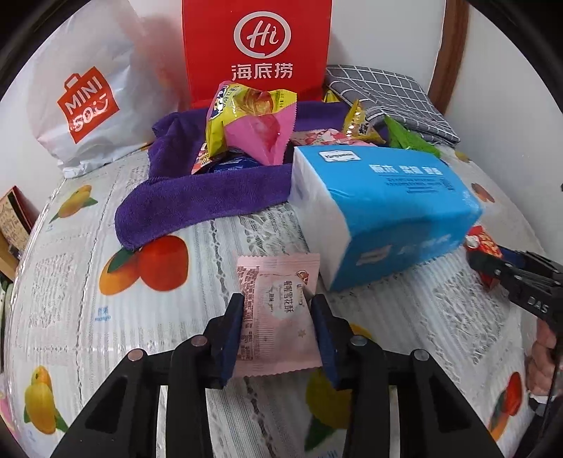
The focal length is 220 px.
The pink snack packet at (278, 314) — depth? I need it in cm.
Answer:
10.5
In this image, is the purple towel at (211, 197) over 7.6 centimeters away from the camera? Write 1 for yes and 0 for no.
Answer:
1
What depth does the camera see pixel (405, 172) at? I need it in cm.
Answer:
12.7
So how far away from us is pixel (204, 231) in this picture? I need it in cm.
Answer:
16.3
